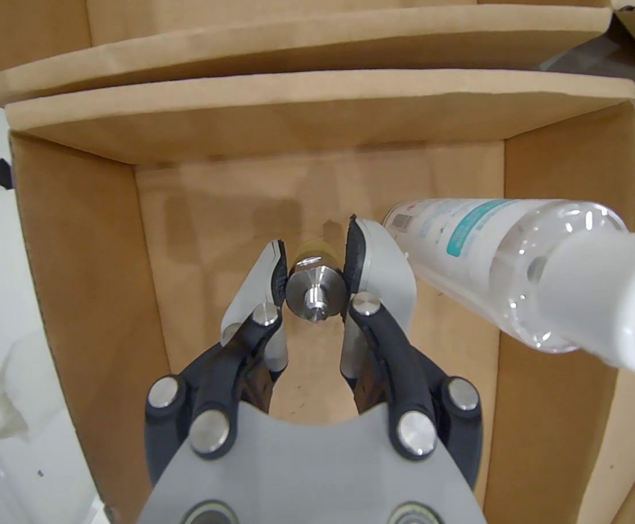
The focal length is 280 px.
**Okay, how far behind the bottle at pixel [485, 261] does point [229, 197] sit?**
7.2 centimeters

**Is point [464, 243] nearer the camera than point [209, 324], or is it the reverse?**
Point [464, 243]

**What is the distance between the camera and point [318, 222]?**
15.0 centimeters

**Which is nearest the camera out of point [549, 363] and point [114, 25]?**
Point [114, 25]

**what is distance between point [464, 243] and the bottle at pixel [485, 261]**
1.0 centimeters

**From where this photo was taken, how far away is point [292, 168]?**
14.2 centimeters

